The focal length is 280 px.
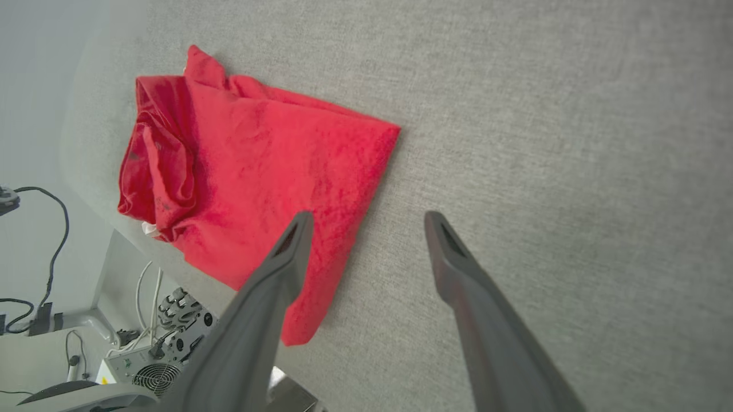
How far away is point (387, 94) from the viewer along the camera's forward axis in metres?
0.18

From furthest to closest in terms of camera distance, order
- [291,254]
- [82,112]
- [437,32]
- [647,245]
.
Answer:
1. [82,112]
2. [437,32]
3. [647,245]
4. [291,254]

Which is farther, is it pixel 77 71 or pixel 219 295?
pixel 77 71

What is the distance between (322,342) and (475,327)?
0.513ft

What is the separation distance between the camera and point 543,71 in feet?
0.47

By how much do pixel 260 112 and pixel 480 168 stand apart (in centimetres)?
15.1

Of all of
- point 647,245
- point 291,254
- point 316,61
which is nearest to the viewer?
point 291,254

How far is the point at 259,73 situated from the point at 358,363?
0.774 feet

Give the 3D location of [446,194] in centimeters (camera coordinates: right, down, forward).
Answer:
(4.7, -0.4, 15.8)

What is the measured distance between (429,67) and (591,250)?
0.13m

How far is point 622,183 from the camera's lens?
0.408 feet

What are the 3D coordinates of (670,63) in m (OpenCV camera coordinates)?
(0.143, -0.064, 0.121)

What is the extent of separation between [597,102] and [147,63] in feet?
1.43

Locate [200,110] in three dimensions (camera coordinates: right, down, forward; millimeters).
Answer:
(-129, -72, 218)

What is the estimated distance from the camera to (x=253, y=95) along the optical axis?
215mm

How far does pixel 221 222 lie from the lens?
0.20 meters

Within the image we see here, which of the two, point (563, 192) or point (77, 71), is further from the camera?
point (77, 71)

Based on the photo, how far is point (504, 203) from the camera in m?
0.14

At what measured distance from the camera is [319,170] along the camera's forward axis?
0.17m

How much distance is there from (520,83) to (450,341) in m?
0.15

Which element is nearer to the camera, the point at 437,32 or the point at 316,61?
the point at 437,32

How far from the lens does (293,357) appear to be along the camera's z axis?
8.27 inches

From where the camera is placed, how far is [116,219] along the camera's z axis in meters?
0.33
